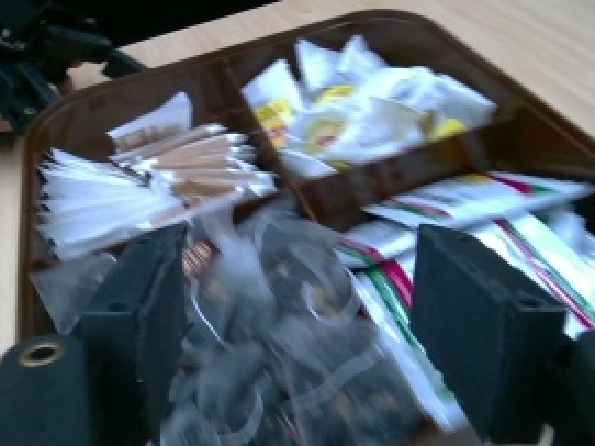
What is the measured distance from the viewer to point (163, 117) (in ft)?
0.981

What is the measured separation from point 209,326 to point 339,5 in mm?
386

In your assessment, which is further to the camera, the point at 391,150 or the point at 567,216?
the point at 391,150

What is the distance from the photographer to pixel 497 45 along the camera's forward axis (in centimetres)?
39.5

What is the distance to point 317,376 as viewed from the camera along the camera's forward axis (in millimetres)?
165

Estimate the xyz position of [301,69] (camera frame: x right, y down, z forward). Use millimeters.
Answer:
(2, -98, 307)

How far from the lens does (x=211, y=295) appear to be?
0.607 ft

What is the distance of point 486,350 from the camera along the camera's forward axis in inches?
3.11

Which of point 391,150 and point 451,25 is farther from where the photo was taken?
point 451,25

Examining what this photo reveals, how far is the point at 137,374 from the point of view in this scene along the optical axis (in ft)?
0.228

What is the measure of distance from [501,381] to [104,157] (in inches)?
11.18

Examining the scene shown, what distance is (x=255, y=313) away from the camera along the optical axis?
0.593 feet

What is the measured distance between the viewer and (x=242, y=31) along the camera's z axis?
448 mm

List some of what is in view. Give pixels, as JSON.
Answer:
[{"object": "clear packets", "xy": [288, 326]}]

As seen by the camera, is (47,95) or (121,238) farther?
(47,95)

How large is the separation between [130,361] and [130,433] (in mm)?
12

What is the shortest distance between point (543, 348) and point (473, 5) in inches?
17.32

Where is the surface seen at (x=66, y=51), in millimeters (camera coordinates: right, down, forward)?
(-171, -127, 341)
